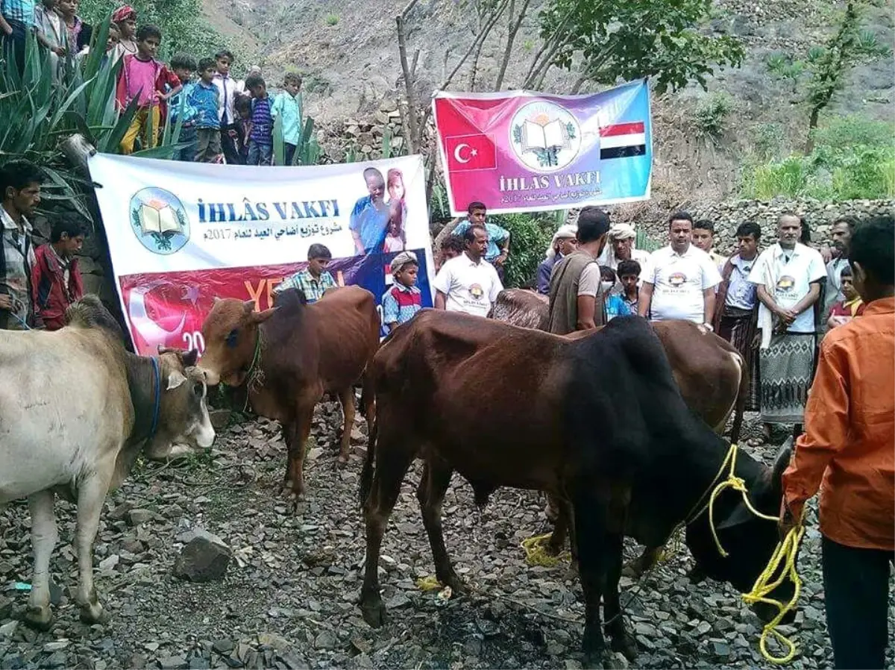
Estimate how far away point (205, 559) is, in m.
4.840
